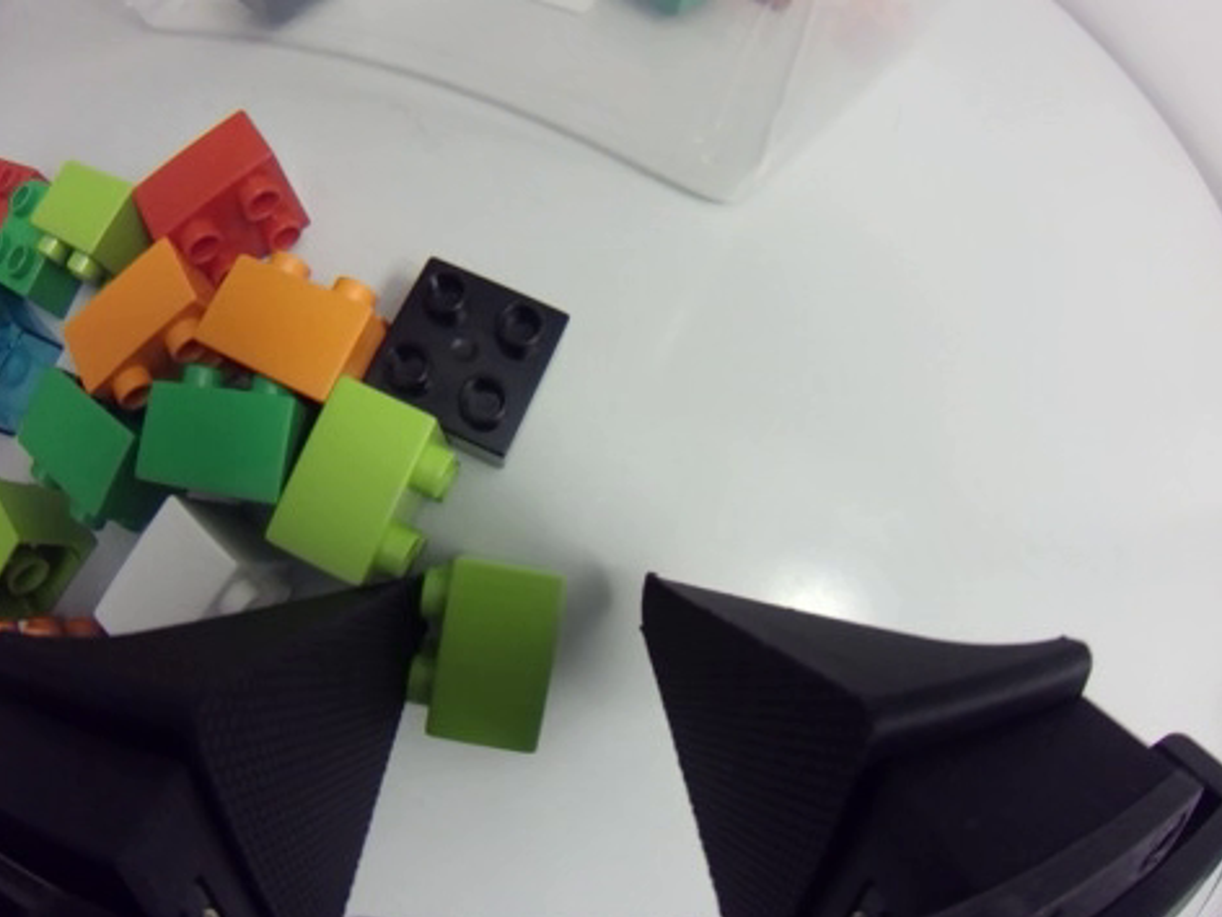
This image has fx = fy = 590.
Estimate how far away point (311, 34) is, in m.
0.142
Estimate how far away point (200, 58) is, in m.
0.141
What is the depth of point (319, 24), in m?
0.143
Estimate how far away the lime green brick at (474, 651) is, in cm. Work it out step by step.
Real size ≈ 2.0 cm
Opposite edges: (432, 644), (552, 664)
Apparent size = √((552 − 432)² + (664 − 644)²) = 122 px
Distance from the camera = focal length × real size ÷ apparent size = 590 × 2.0 ÷ 122 = 9.7 cm
